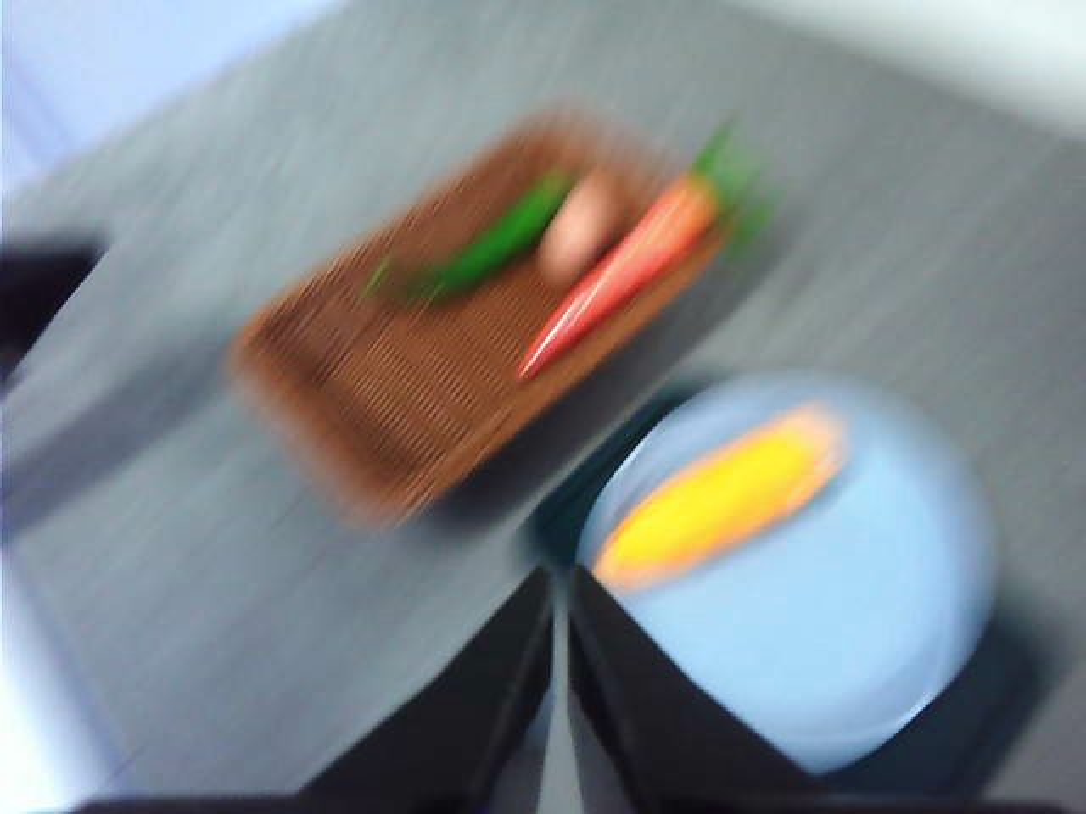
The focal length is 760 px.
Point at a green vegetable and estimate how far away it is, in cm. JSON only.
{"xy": [518, 229], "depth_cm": 56.8}
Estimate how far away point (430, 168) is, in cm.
67.4
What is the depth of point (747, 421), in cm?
47.4
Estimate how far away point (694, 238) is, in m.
0.488
